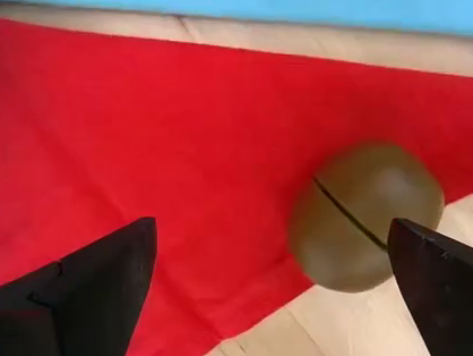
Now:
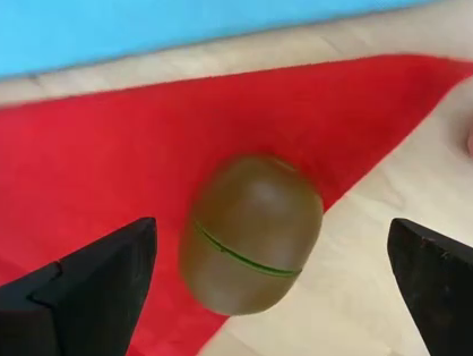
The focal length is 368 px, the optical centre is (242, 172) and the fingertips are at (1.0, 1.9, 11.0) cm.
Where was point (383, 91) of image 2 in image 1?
out of view
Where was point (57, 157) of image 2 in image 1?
[183, 100]
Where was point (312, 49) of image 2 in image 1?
[461, 61]
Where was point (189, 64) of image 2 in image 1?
[337, 45]
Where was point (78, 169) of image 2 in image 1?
[202, 117]
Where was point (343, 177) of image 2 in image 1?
[453, 188]
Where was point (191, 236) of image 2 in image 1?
[309, 203]
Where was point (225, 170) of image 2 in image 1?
[363, 151]
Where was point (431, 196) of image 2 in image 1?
out of view
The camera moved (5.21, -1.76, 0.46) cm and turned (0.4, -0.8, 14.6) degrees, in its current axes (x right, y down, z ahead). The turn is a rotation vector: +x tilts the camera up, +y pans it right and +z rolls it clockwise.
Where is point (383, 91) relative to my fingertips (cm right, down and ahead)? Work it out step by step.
Same point in image 1: out of view, so can't triangulate
Depth: about 14.6 cm
Right of the camera = (x - centre x) * depth / focal length = (383 - 242) * 14.6 / 368 = 5.6 cm
Down from the camera = (y - centre y) * depth / focal length = (91 - 172) * 14.6 / 368 = -3.2 cm
From the fingertips = (right, down, depth) - fingertips = (5.6, -3.2, 14.6) - (1.0, 1.9, 11.0) = (4.6, -5.1, 3.6) cm
Between the fingers? no
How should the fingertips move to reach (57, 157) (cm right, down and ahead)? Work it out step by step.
Same point in image 1: (183, 100)
Lens distortion: small
With the camera's turn undone = (183, 100) rotated by (-0.4, 0.8, -14.6) degrees = (172, 119)
Parallax in x = 172 - 57 = 115 px
Pixels from centre = 172 - 242 = -70 px
Depth = (focal length * move right - pixels from centre * move ahead) / parallax = (368 * 5.21 - (-70) * 0.46) / 115 = (1917.28 - (-32.2)) / 115 = 1949.48 / 115 = 17.0 cm
Right of the camera = (x - centre x) * depth / focal length = (57 - 242) * 17.0 / 368 = -8.5 cm
Down from the camera = (y - centre y) * depth / focal length = (157 - 172) * 17.0 / 368 = -0.7 cm
From the fingertips = (right, down, depth) - fingertips = (-8.5, -0.7, 17.0) - (1.0, 1.9, 11.0) = (-9.5, -2.6, 6.0) cm
Between the fingers? no
